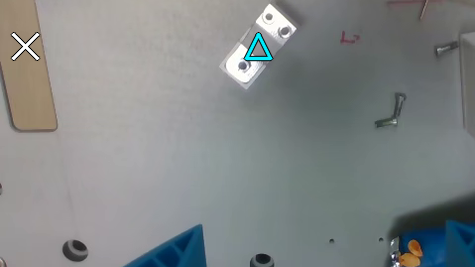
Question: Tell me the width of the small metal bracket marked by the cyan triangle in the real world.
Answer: 2.1 cm

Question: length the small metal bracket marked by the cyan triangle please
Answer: 5.2 cm

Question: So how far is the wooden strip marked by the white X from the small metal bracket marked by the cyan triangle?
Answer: 15.0 cm

